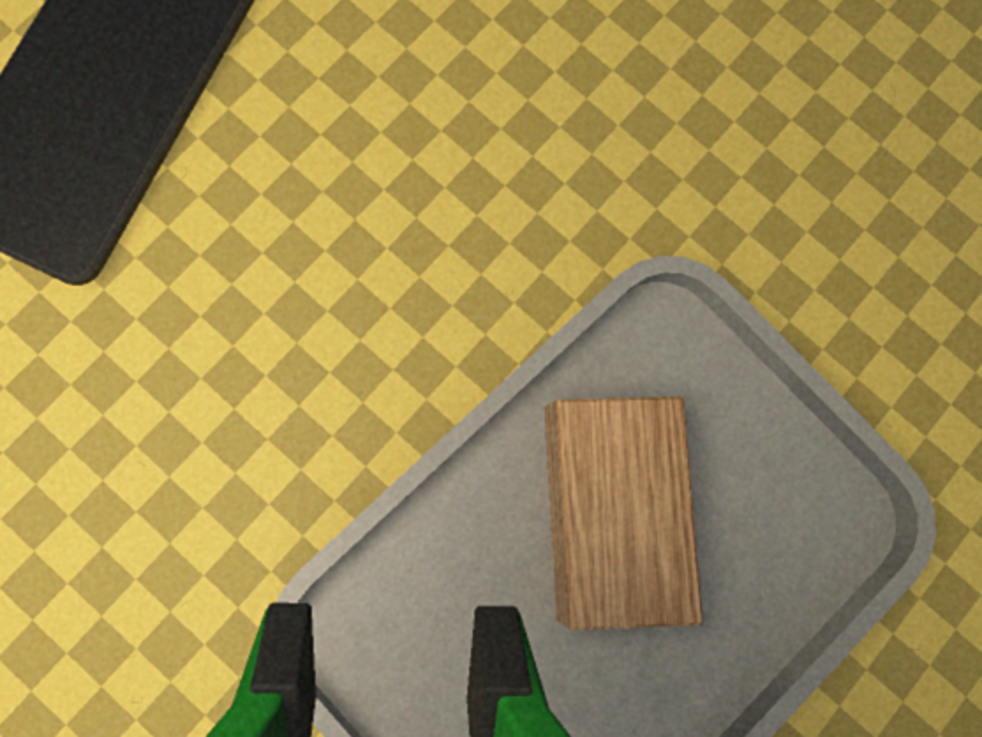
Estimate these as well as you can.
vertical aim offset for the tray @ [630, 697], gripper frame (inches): down: 4.6
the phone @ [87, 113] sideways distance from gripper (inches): left: 4.8
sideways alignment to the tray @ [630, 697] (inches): right: 3.3
